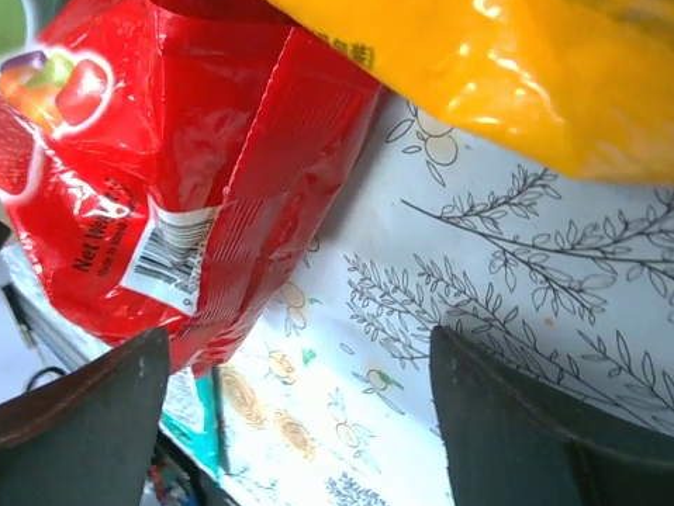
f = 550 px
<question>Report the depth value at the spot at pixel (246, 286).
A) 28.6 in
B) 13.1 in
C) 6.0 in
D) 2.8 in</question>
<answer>C) 6.0 in</answer>
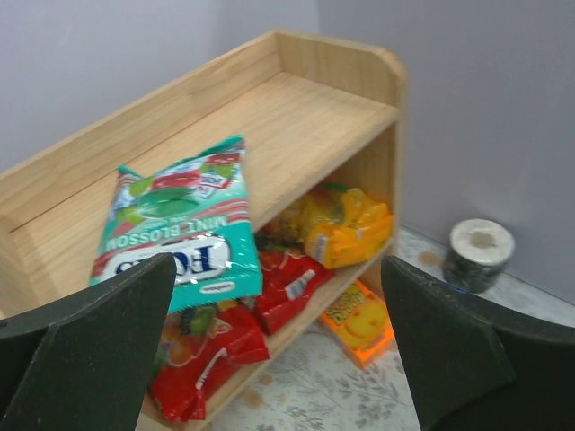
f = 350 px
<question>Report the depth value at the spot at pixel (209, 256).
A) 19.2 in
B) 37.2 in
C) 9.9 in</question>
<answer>C) 9.9 in</answer>
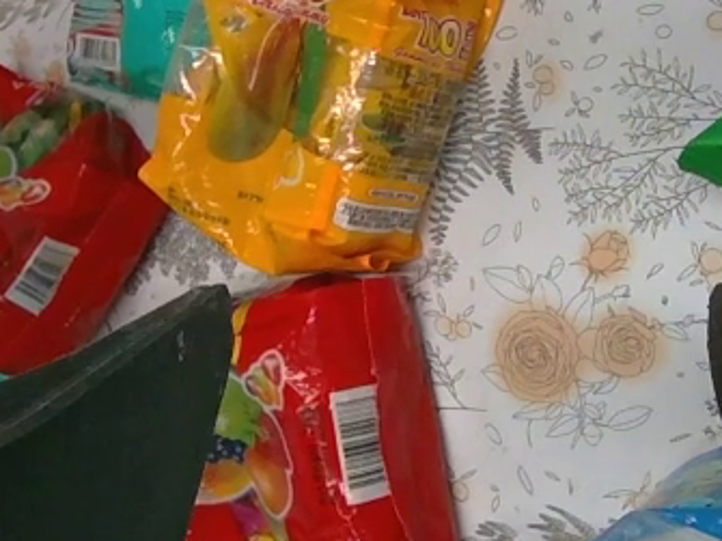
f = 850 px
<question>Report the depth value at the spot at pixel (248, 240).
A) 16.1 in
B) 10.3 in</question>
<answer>A) 16.1 in</answer>
